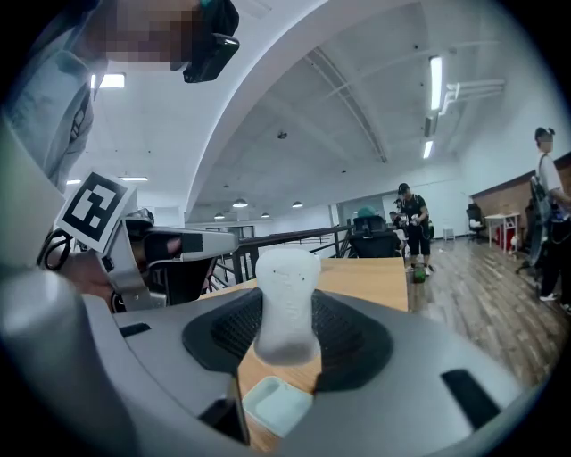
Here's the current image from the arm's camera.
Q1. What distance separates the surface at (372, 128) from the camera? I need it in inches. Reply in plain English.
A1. The camera sees the surface at (372, 128) at a depth of 103.6 inches.

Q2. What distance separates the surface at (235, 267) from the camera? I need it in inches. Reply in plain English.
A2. The camera sees the surface at (235, 267) at a depth of 34.4 inches.

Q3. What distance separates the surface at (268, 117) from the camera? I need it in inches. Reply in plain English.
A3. The camera sees the surface at (268, 117) at a depth of 92.4 inches.

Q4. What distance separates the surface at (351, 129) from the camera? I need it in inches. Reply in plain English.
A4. The camera sees the surface at (351, 129) at a depth of 111.9 inches.

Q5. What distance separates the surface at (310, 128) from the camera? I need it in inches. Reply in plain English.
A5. The camera sees the surface at (310, 128) at a depth of 109.9 inches.

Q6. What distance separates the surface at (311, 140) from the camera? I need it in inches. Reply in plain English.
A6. The camera sees the surface at (311, 140) at a depth of 128.7 inches.

